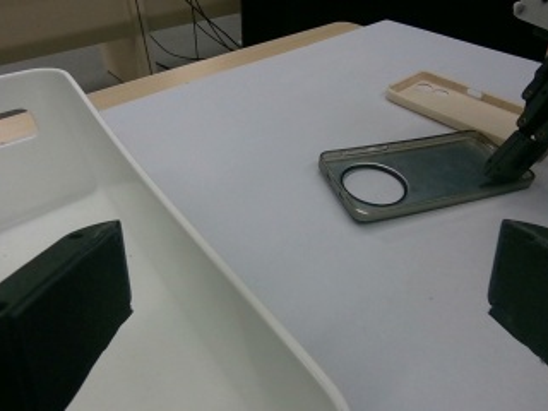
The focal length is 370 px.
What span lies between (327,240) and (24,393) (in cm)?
21.7

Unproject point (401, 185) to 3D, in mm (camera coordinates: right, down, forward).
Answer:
(106, -16, 307)

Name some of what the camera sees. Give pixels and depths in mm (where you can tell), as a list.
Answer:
- white bin (139, 206)
- beige case (452, 96): 414 mm
- grey phone case (420, 173): 315 mm

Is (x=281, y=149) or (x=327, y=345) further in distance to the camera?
(x=281, y=149)

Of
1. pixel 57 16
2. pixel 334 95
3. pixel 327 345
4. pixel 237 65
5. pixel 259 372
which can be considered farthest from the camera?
pixel 57 16

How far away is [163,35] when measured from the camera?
2.16 meters

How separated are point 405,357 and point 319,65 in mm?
392

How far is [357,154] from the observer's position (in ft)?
1.09

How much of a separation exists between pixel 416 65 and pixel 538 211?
27.8cm

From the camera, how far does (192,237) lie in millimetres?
134

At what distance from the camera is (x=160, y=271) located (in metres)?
0.22

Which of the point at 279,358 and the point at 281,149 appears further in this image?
the point at 281,149

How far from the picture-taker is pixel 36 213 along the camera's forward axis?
274mm

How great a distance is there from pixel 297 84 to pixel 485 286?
0.31 meters

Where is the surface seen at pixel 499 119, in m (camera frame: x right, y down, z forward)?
(0.233, -0.089, 0.378)

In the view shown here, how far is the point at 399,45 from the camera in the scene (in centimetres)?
53.8

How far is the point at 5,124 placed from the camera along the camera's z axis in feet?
1.42

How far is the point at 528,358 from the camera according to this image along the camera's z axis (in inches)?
7.78
